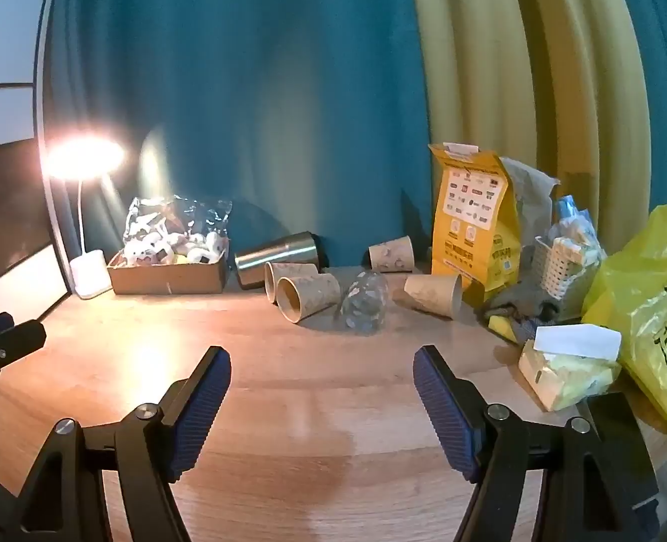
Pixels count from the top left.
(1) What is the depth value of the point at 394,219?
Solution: 62.9 cm.
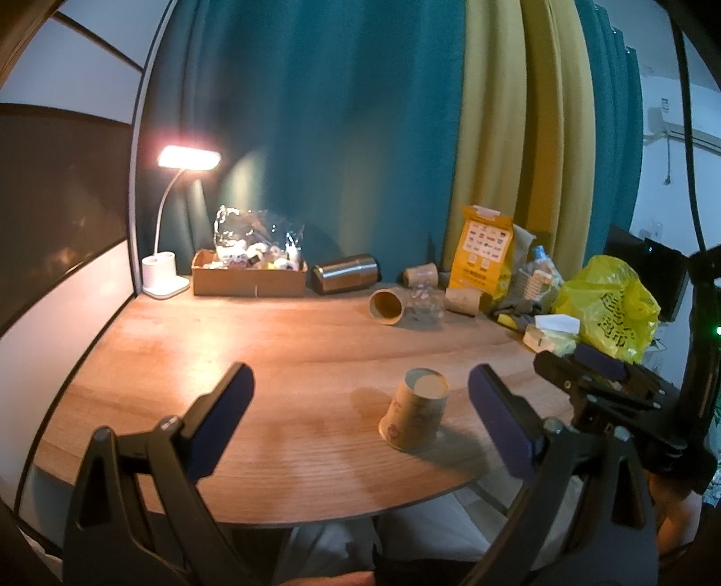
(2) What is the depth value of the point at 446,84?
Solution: 58.2 cm.
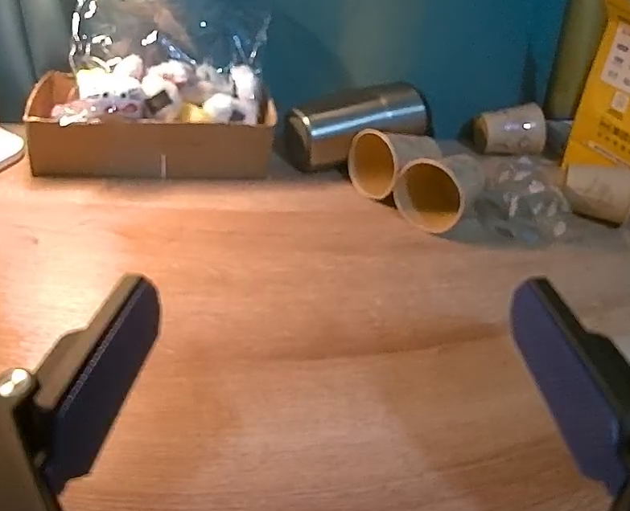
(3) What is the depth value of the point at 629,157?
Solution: 50.8 cm.
